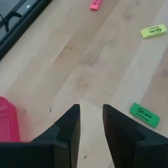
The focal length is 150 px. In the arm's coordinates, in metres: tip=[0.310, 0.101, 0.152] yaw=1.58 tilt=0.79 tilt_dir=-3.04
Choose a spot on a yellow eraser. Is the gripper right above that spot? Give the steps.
Yellow eraser: at (154, 31)
Where the gripper would land: (94, 136)
Error right in the image ≈ 0.134 m
Error up in the image ≈ 0.204 m
Image right, in the arm's axes = (cos(yaw), sin(yaw)) = (cos(1.58), sin(1.58)) = (-0.009, 1.000)
Image up, in the arm's axes = (-sin(yaw), cos(yaw)) = (-1.000, -0.009)
Move = error right · image right + error up · image up = 0.134 · (-0.009, 1.000) + 0.204 · (-1.000, -0.009) = (-0.205, 0.132) m
Target = tip + move = (0.310, 0.101) + (-0.205, 0.132) = (0.105, 0.233) m
Length of the move = √((-0.205)² + 0.132²) = 0.244 m
Lined up (within 0.02 m)? 0.244 ≥ 0.02, so no
